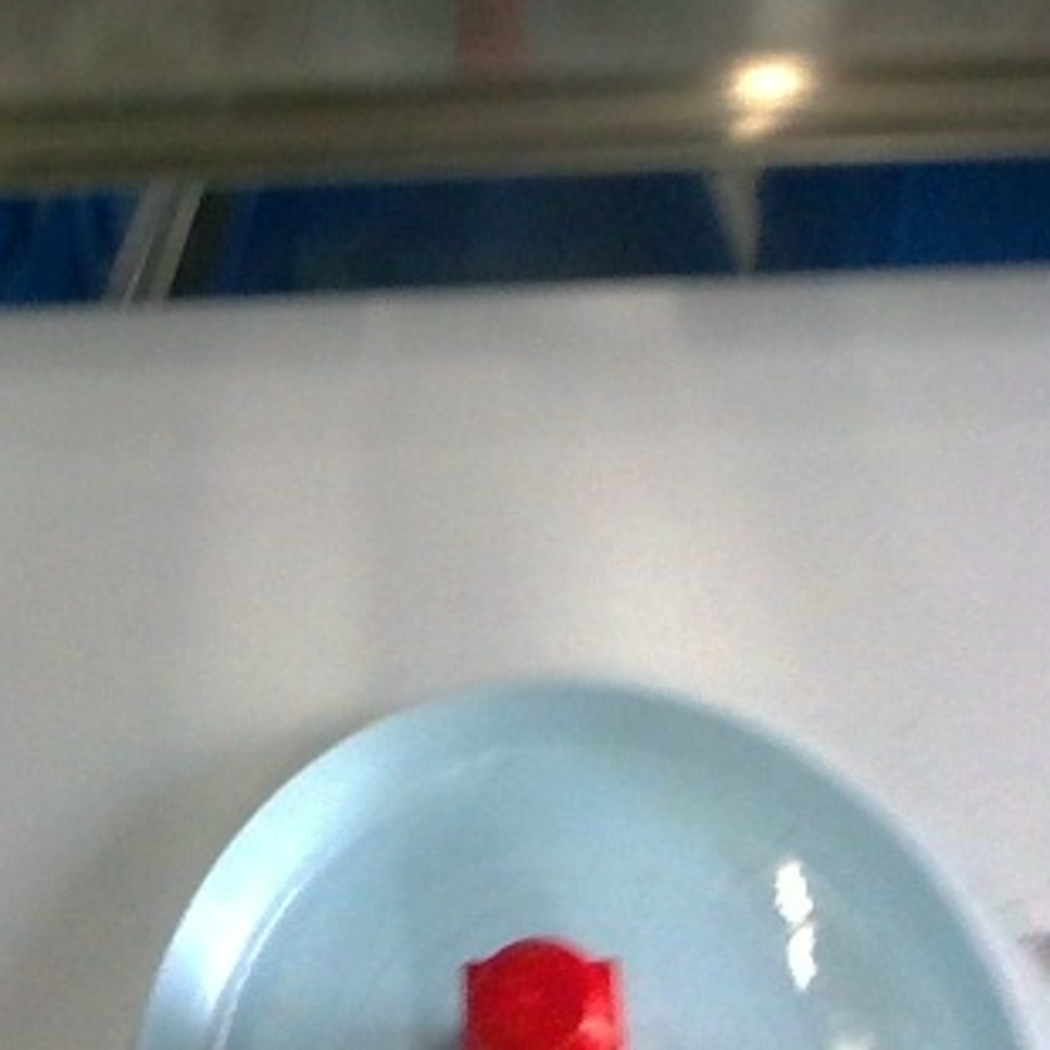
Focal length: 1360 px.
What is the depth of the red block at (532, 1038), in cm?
26.9
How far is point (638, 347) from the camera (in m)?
0.476
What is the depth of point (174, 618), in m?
0.391
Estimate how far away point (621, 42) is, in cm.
39.0
